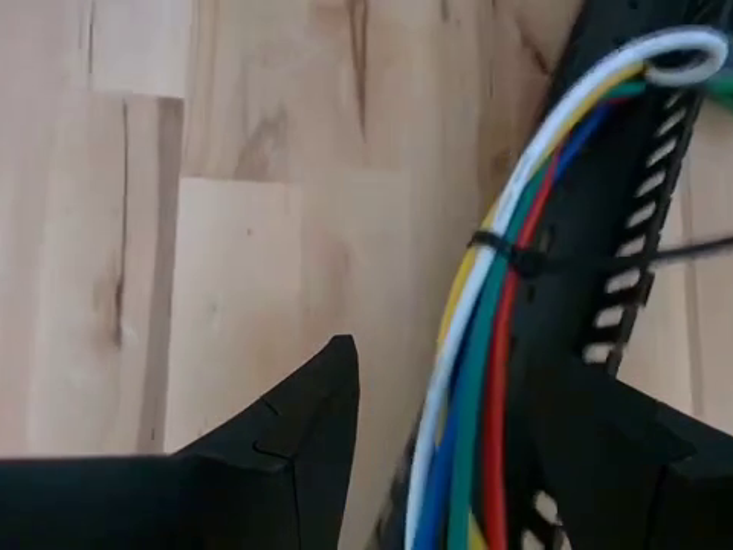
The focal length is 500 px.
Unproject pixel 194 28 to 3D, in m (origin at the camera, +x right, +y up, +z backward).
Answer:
(-0.067, 0.097, -0.200)

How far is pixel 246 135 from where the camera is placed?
0.198 metres

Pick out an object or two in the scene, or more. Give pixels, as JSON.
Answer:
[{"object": "thin black tie", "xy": [509, 252]}, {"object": "cables", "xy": [483, 327]}]

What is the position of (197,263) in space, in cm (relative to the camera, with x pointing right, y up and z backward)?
(-6.3, 0.4, -19.0)

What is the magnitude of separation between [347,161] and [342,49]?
4.8 centimetres

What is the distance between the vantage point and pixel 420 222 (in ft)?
0.671

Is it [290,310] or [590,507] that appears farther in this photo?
[290,310]

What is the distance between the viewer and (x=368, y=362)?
194 millimetres

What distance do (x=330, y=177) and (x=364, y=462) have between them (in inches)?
4.42

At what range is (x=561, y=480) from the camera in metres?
0.085

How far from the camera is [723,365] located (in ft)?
0.713

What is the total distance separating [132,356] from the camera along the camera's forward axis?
182mm

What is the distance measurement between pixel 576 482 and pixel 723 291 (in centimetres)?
19.9

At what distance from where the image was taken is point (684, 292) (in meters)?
0.219

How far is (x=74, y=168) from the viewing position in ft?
0.615

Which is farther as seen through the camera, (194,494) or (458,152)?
(458,152)

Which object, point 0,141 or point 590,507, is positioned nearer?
point 590,507

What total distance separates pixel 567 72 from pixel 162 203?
174mm
